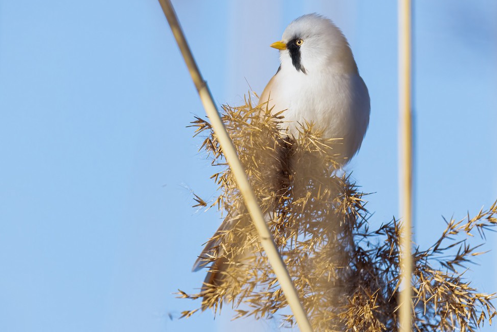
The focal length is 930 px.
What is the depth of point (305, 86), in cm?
42.5
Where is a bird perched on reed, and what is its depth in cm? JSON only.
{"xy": [309, 100], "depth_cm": 42.1}
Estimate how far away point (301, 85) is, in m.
0.427
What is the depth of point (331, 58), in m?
0.438
